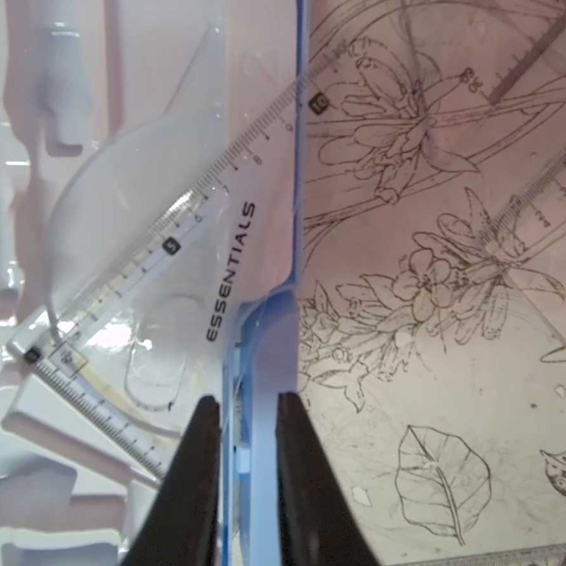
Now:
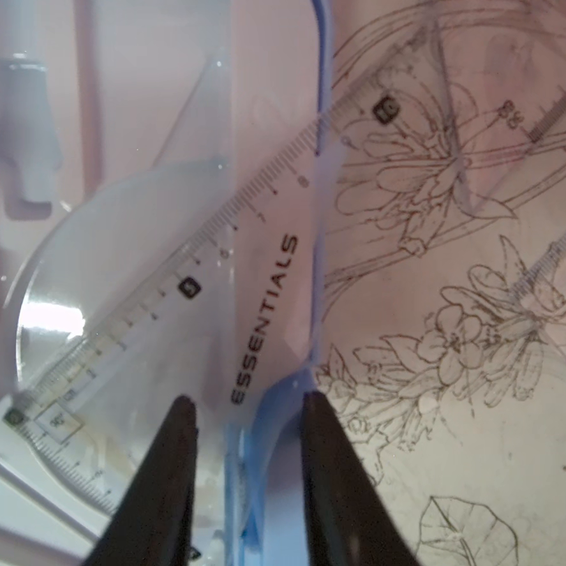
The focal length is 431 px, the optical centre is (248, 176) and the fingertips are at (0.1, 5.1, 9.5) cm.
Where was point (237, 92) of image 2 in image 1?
[230, 55]
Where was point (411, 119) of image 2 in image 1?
[383, 83]
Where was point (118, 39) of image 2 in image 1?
[137, 10]
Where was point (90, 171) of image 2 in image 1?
[113, 117]
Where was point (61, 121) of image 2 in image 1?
[91, 76]
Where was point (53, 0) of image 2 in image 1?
out of view
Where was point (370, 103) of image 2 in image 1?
[347, 68]
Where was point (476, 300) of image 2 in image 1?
[445, 245]
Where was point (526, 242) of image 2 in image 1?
[489, 194]
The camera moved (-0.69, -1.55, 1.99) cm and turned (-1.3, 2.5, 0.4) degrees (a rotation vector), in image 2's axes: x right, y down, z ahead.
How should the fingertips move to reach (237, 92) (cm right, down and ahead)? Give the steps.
In image 1: (230, 55)
Lens distortion: small, but non-square pixels can throw off triangulation
Depth ≈ 9.6 cm
Right of the camera ≈ -0.2 cm
Down from the camera ≈ -1.7 cm
Offset = (right, down, depth) − fingertips = (-0.2, -1.7, 9.6) − (0.1, 5.1, 9.5) = (-0.3, -6.8, 0.1) cm
Between the fingers? no
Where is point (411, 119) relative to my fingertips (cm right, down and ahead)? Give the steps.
In image 1: (383, 83)
Lens distortion: small
Without the rotation = (383, 83) rotated by (1.3, -2.5, -0.4) degrees = (363, 73)
Shift in x = 363 − 411 = -48 px
Pixels from centre = 363 − 248 = 115 px
Depth = (focal length × move right − pixels from centre × move ahead) ÷ shift = (431 × (-0.69) − 115 × 1.99) ÷ (-48) = (-297.39 − 228.85) ÷ (-48) = -526.24 ÷ (-48) = 11.0 cm
Right of the camera ≈ 4.2 cm
Down from the camera ≈ -1.3 cm
Offset = (right, down, depth) − fingertips = (4.2, -1.3, 11.0) − (0.1, 5.1, 9.5) = (4.1, -6.4, 1.5) cm
Between the fingers? no
